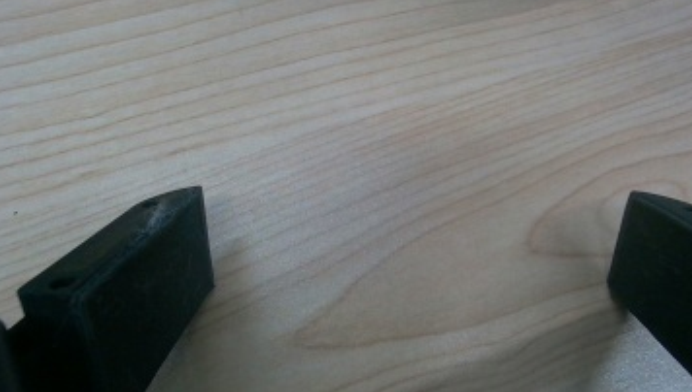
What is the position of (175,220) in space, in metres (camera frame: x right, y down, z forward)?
(-0.030, 0.004, 0.077)

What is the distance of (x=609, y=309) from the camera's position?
9.3 cm

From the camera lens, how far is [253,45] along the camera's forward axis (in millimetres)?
130

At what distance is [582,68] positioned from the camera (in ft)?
0.398

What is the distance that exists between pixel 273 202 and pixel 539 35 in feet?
0.315

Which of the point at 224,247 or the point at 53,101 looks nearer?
the point at 224,247

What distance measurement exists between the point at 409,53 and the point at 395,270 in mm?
67

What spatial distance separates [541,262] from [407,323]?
35 millimetres

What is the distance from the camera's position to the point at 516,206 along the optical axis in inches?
4.12

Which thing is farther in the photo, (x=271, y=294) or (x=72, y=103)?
(x=72, y=103)

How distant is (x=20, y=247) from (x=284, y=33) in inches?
3.56

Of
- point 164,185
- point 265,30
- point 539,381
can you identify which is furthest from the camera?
point 265,30

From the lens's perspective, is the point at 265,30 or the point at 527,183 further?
the point at 265,30

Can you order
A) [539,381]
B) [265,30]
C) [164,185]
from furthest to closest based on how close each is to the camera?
[265,30]
[164,185]
[539,381]

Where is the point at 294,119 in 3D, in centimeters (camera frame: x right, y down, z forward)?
(-1.4, -2.1, 11.9)

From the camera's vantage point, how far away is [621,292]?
0.089m

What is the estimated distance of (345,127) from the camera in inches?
4.60

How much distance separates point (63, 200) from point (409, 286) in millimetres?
90

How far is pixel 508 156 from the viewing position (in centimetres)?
11.1

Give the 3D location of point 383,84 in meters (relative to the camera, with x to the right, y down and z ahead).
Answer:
(0.011, -0.033, 0.122)

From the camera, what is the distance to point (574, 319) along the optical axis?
0.092m

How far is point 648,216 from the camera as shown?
7.4cm
